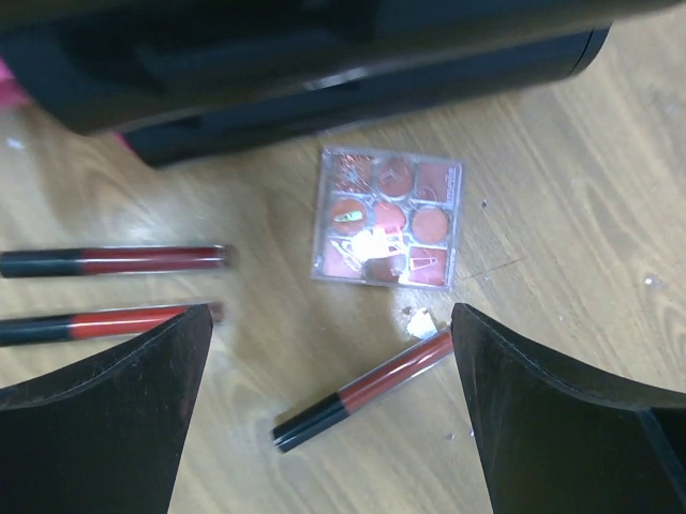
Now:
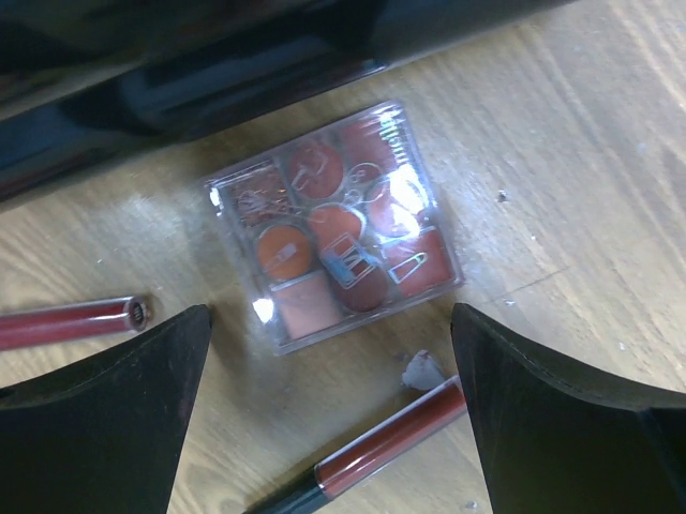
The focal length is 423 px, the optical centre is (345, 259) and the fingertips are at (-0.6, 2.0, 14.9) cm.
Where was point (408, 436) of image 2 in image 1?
[407, 374]
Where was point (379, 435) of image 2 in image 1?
[386, 370]
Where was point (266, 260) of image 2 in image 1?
[339, 214]
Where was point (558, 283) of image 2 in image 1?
[519, 267]
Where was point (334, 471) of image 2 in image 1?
[350, 394]
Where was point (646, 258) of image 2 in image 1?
[577, 256]
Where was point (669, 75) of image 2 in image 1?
[589, 140]
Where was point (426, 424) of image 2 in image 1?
[420, 365]
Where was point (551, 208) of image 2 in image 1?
[516, 215]
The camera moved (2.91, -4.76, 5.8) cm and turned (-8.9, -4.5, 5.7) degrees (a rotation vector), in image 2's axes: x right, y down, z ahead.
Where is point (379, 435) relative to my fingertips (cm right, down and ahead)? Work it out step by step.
In image 1: (386, 370)
Lens distortion: small
Without the rotation = (386, 370) rotated by (8.9, 4.5, -5.7) degrees = (426, 297)
Parallax in y = 297 - 435 = -138 px
Pixels from centre = 297 - 259 = 38 px
Depth = (focal length × move down - pixels from centre × move ahead) / parallax = (423 × (-4.76) - 38 × 5.8) / (-138) = (-2013.48 - 220.4) / (-138) = -2233.88 / (-138) = 16.2 cm
Right of the camera = (x - centre x) × depth / focal length = (379 - 345) × 16.2 / 423 = 1.3 cm
Down from the camera = (y - centre y) × depth / focal length = (435 - 259) × 16.2 / 423 = 6.7 cm
From the fingertips = (right, down, depth) - fingertips = (1.3, 6.7, 16.2) - (-0.6, 2.0, 14.9) = (1.9, 4.7, 1.3) cm
Between the fingers? no
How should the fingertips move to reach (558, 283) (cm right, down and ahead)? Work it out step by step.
In image 1: (519, 267)
Lens distortion: small
Without the rotation = (519, 267) rotated by (8.9, 4.5, -5.7) degrees = (558, 180)
Parallax in y = 180 - 283 = -103 px
Pixels from centre = 180 - 259 = -79 px
Depth = (focal length × move down - pixels from centre × move ahead) / parallax = (423 × (-4.76) - (-79) × 5.8) / (-103) = (-2013.48 - (-458.2)) / (-103) = -1555.28 / (-103) = 15.1 cm
Right of the camera = (x - centre x) × depth / focal length = (558 - 345) × 15.1 / 423 = 7.6 cm
Down from the camera = (y - centre y) × depth / focal length = (283 - 259) × 15.1 / 423 = 0.9 cm
From the fingertips = (right, down, depth) - fingertips = (7.6, 0.9, 15.1) - (-0.6, 2.0, 14.9) = (8.2, -1.1, 0.2) cm
Between the fingers? no
